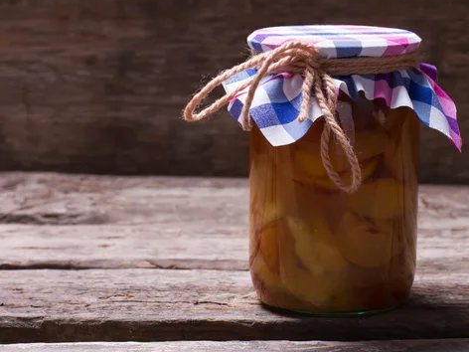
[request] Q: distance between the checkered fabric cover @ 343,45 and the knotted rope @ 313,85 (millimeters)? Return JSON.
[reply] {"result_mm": 25}
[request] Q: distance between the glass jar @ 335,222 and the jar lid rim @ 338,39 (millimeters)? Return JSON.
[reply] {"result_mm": 93}
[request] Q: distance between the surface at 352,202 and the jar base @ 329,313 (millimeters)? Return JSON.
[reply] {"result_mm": 62}
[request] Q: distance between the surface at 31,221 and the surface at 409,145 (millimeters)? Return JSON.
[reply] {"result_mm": 324}
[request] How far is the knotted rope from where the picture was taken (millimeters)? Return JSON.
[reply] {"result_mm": 648}
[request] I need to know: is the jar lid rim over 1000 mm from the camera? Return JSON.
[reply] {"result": false}
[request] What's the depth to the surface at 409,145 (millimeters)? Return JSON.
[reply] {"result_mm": 692}
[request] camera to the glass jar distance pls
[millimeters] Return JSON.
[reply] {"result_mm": 667}
